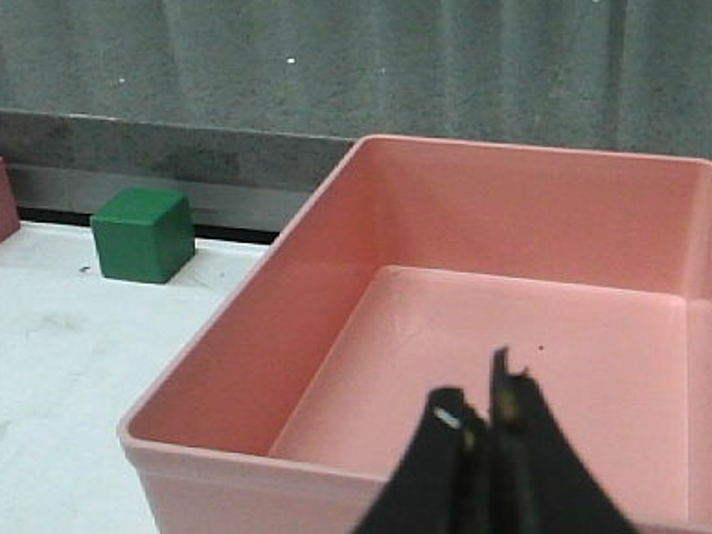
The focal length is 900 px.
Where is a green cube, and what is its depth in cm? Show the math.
Pixel: (140, 227)
Edges: (142, 188), (142, 280)
Apparent size = 280 - 188 = 92 px
True size ≈ 6.7 cm
Depth = focal length × true size / apparent size = 900 × 6.7 / 92 = 65.5 cm
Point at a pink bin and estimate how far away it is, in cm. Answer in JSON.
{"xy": [440, 253], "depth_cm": 63.8}
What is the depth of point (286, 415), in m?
0.499
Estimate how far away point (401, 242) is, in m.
0.640
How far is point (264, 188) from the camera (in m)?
0.671
